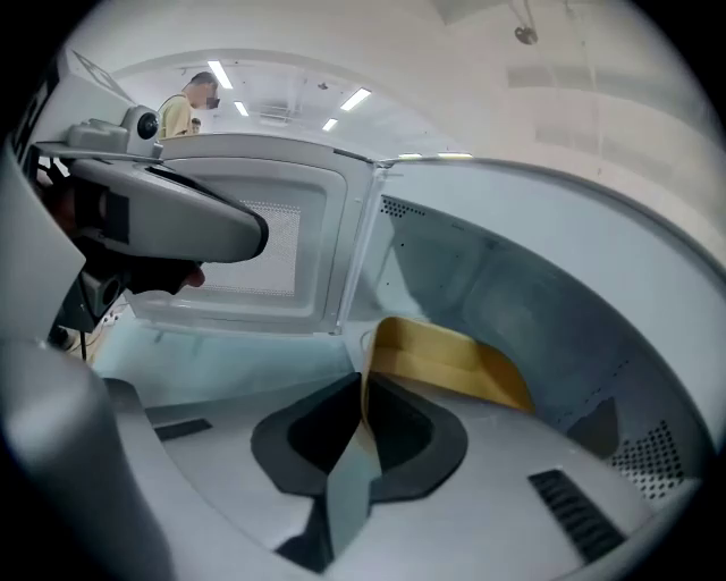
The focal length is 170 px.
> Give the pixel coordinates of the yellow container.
x=454, y=367
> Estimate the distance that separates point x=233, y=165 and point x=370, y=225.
14.9 cm
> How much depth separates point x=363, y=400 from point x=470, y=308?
23.8 cm
